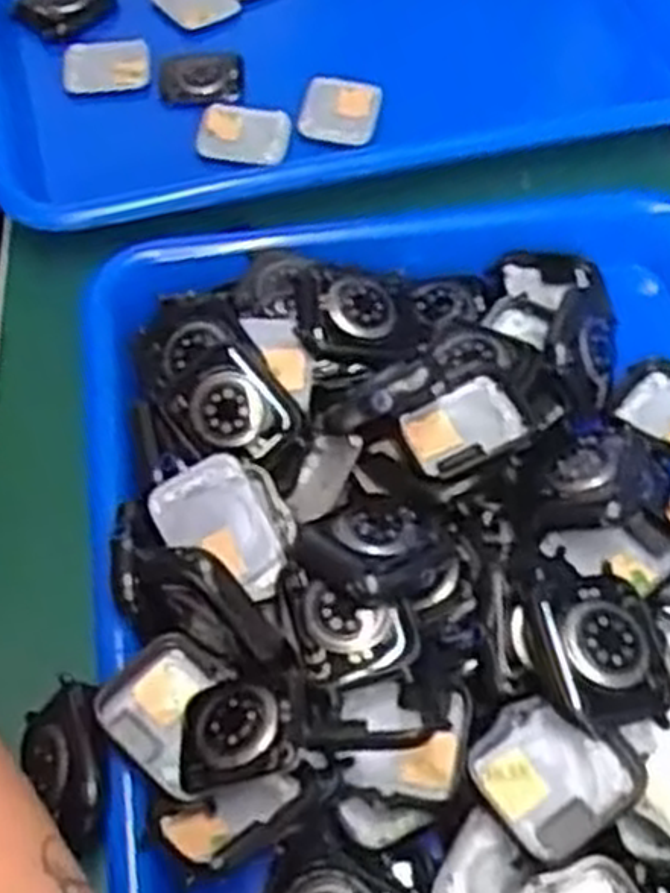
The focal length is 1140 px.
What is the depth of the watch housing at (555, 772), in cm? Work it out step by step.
Edge pixels: (501, 711), (608, 828)
Actual size ≈ 4.4 cm
Size in the image = √((608 − 501)² + (828 − 711)²) = 159 px
Depth = focal length × actual size ÷ size in the image = 1140 × 4.4 ÷ 159 = 31.5 cm
